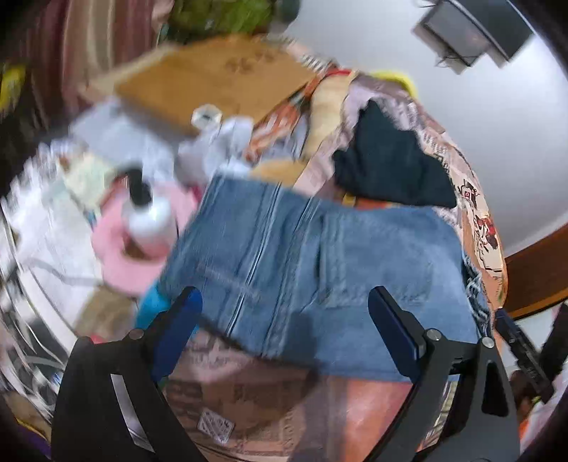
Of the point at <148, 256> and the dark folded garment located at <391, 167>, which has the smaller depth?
point at <148, 256>

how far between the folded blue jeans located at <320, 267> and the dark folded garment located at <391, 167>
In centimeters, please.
28.2

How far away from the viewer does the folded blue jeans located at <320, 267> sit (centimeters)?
19.0

